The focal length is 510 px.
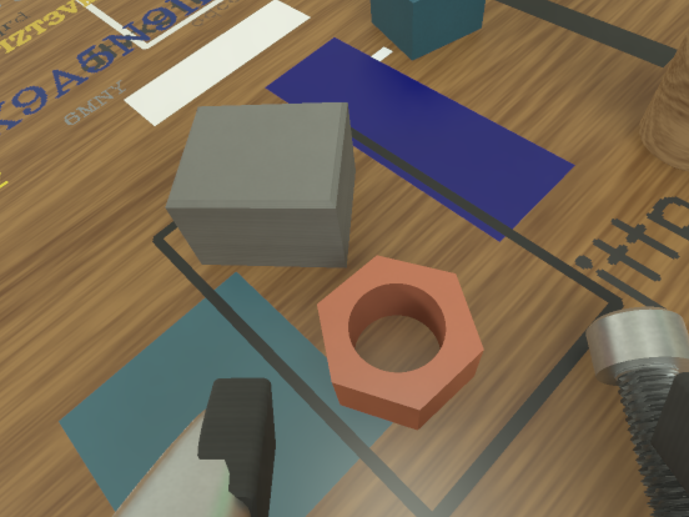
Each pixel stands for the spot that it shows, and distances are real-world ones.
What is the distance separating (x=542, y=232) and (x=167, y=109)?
13.2cm

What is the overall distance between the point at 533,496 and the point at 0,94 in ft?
0.74

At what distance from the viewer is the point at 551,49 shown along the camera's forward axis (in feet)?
0.58

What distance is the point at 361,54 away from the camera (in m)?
0.19

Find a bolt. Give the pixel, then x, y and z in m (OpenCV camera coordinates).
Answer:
(644,382), at (0.059, 0.024, 0.104)

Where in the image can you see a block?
(267, 185)

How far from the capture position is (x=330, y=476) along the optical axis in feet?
0.37

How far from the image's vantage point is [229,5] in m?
0.21

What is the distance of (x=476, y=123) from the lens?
0.16 metres

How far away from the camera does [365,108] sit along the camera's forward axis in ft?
0.56

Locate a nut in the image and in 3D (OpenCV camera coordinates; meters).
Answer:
(417, 302), at (0.017, 0.010, 0.122)

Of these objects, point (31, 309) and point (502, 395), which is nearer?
point (502, 395)

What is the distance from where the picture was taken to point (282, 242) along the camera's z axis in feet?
0.43

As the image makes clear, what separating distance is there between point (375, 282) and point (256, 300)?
0.04m

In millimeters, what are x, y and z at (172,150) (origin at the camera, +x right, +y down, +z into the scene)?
(-58, -36, 171)

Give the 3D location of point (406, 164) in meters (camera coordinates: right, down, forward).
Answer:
(0.019, -0.029, 0.157)

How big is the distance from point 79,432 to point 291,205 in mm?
76

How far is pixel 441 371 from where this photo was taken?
105 mm
